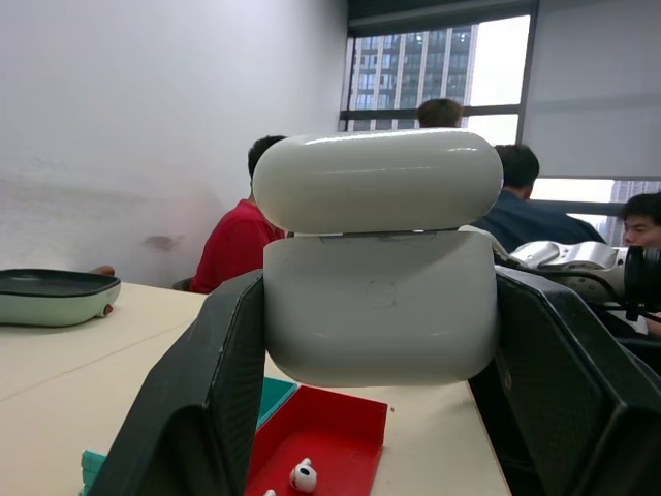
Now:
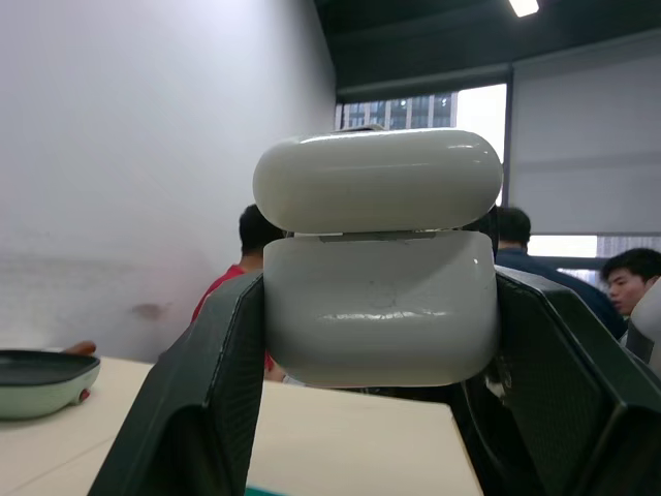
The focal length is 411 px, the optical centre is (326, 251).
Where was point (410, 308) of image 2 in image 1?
moved
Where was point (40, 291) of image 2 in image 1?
[59, 219]
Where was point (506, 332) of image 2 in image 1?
on the gripper
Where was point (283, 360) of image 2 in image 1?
on the gripper
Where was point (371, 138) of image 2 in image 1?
on the gripper
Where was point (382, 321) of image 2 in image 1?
moved
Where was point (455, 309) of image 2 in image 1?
on the gripper
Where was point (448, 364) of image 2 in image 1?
on the gripper
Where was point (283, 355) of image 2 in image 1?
on the gripper
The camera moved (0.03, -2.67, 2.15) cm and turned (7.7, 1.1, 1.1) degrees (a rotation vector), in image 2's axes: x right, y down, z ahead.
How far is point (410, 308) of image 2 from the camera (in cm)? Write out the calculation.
Same point in image 1: it moved, so can't triangulate
Depth ≈ 8.3 cm
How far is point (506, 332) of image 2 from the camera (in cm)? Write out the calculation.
Same point in image 1: it moves with the camera, so can't triangulate
Depth ≈ 8.4 cm
